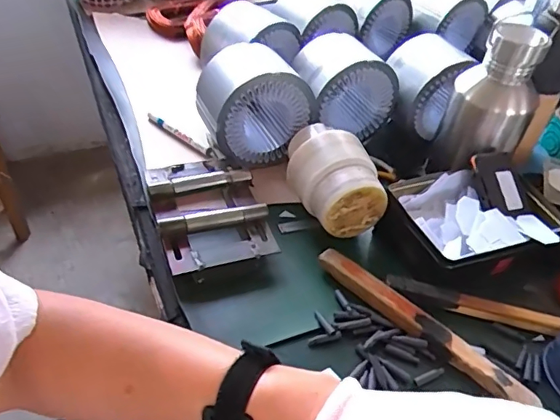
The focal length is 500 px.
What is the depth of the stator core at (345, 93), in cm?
81.5
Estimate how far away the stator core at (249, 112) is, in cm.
76.6
